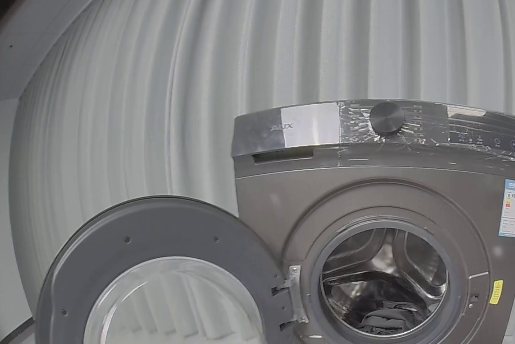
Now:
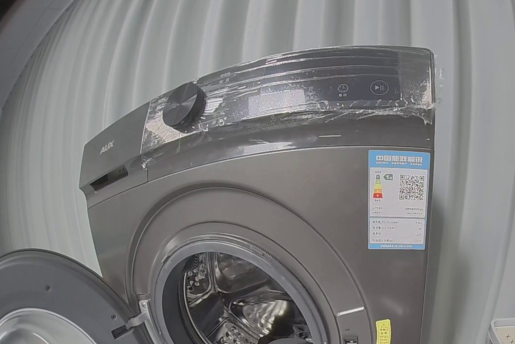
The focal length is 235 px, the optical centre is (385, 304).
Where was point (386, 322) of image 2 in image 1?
[500, 282]
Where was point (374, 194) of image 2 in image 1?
[506, 204]
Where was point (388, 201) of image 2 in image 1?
[512, 209]
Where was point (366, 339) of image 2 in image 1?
[484, 295]
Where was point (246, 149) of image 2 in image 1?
[434, 163]
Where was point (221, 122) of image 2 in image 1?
[422, 141]
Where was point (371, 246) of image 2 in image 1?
[500, 233]
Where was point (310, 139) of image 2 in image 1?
[475, 167]
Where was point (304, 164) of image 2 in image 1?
[470, 181]
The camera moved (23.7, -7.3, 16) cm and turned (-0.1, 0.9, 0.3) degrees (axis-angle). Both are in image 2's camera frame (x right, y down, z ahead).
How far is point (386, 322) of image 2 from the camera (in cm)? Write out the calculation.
Same point in image 1: (500, 282)
Lens distortion: too large to triangulate
Depth: about 31.6 cm
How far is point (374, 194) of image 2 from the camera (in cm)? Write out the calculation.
Same point in image 1: (506, 204)
Lens distortion: too large to triangulate
Depth: about 24.4 cm
